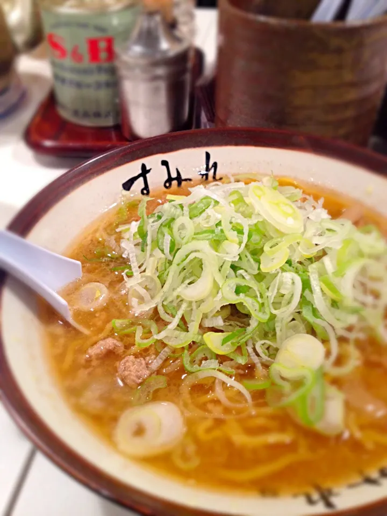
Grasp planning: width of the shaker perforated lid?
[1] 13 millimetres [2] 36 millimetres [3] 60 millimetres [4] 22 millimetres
3
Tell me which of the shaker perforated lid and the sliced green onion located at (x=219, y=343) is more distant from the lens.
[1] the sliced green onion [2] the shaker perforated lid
2
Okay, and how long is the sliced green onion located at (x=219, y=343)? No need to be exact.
20 millimetres
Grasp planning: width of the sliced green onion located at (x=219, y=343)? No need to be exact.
13 millimetres
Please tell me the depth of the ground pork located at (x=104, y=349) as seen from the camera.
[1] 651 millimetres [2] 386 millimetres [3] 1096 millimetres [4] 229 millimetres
2
